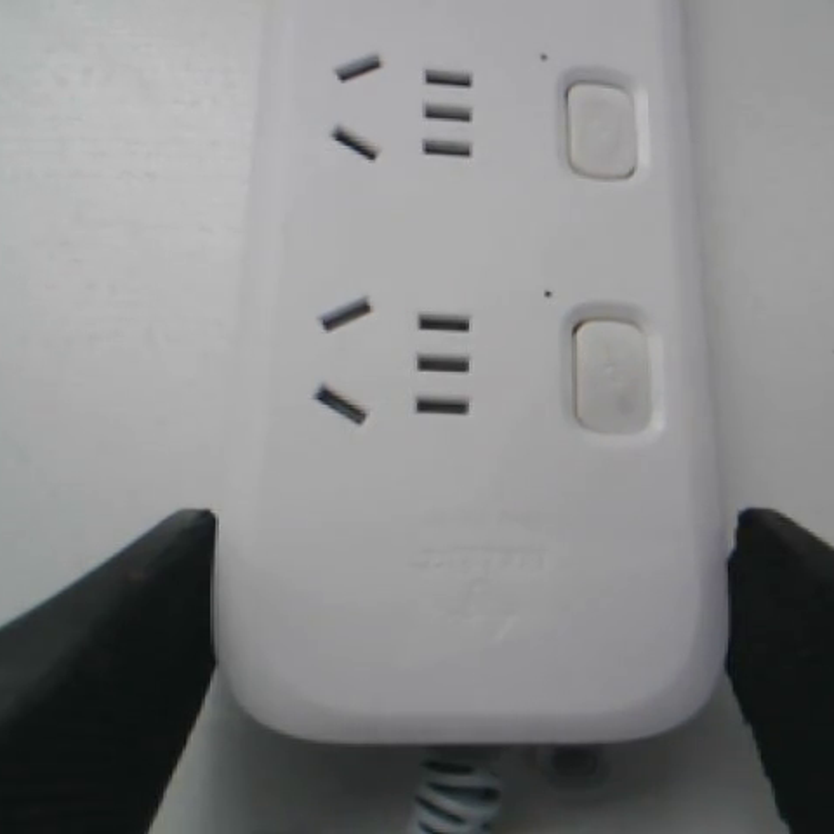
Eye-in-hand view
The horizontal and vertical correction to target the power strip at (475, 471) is 1 mm to the left and 20 mm up.
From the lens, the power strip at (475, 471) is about 113 mm away.
